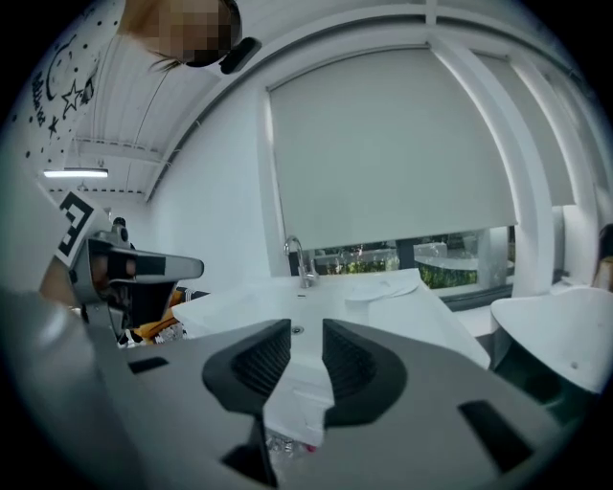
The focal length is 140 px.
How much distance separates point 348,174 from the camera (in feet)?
2.56

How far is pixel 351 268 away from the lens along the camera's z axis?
1071 millimetres

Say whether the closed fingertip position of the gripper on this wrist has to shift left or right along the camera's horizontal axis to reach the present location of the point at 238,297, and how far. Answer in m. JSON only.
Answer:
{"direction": "left", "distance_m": 0.346}

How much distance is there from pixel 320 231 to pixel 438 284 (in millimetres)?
1174

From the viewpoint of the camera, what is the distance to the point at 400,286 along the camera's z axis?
0.45 meters

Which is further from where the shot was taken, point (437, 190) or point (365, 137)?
point (365, 137)

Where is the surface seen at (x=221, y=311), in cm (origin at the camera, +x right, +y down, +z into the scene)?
(-36.6, 27.1, 53.5)

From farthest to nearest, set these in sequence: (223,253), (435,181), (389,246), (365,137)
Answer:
(223,253), (389,246), (365,137), (435,181)

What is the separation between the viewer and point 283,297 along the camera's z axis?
2.206ft

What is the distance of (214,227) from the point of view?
3.523ft

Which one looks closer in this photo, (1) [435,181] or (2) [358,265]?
(1) [435,181]

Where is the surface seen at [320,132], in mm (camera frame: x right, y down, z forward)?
(88, -783, 818)

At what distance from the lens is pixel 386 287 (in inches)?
18.30

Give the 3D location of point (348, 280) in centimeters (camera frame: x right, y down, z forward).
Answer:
(18.4, 14.8, 62.9)

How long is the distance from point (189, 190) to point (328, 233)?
5.284 feet

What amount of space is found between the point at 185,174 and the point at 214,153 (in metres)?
0.71

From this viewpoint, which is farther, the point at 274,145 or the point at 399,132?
the point at 274,145

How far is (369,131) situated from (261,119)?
815 millimetres

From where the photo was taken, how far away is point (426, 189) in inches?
23.96

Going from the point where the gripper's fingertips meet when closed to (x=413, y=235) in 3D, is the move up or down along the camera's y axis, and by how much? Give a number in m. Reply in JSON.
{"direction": "up", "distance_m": 0.119}

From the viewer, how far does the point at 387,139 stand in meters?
0.66

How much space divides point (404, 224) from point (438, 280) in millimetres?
829

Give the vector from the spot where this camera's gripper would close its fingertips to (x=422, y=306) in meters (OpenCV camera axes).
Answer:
(0.331, 0.112, 0.218)

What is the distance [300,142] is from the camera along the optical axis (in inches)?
34.84

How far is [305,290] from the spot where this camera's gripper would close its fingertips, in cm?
57.9

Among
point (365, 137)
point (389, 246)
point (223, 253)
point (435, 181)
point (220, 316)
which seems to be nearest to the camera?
point (220, 316)

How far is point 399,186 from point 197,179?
1743 mm
